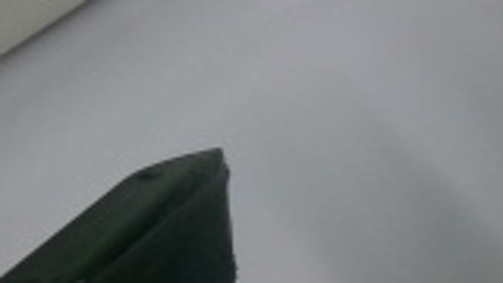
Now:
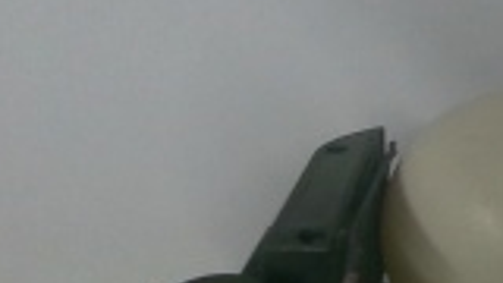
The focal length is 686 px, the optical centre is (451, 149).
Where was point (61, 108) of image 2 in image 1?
[284, 256]
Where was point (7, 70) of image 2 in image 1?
[247, 227]
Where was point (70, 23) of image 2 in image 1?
[290, 196]
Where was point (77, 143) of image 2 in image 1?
[295, 281]
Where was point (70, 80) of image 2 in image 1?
[290, 236]
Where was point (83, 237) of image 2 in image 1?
out of view
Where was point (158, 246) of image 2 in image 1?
out of view
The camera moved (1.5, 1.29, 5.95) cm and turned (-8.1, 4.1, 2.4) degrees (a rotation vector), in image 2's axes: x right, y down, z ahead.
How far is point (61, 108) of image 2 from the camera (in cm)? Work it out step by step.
In image 1: (284, 256)
Lens distortion: small
With the camera's turn undone = (284, 256) rotated by (8.1, -4.1, -2.4) degrees = (236, 167)
Parallax in x = 236 - 61 = 175 px
Pixels from centre = 236 - 451 = -215 px
Depth = (focal length * move right - pixels from centre * move ahead) / parallax = (686 * 1.5 - (-215) * 5.95) / 175 = (1029 - (-1279.25)) / 175 = 2308.25 / 175 = 13.2 cm
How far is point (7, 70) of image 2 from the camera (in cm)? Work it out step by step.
In image 1: (247, 227)
Lens distortion: small
With the camera's turn undone = (247, 227) rotated by (8.1, -4.1, -2.4) degrees = (195, 140)
Parallax in x = 195 - 7 = 188 px
Pixels from centre = 195 - 451 = -256 px
Depth = (focal length * move right - pixels from centre * move ahead) / parallax = (686 * 1.5 - (-256) * 5.95) / 188 = (1029 - (-1523.2)) / 188 = 2552.2 / 188 = 13.6 cm
